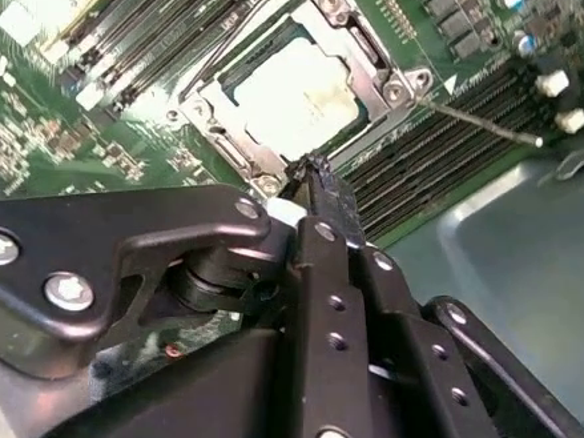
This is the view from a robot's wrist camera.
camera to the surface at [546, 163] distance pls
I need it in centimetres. 24.7
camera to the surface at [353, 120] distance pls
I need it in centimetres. 23.2
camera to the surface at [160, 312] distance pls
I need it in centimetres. 10.7
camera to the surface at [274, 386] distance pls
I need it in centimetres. 7.9
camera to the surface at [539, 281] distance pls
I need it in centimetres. 20.3
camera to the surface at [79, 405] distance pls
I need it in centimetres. 7.1
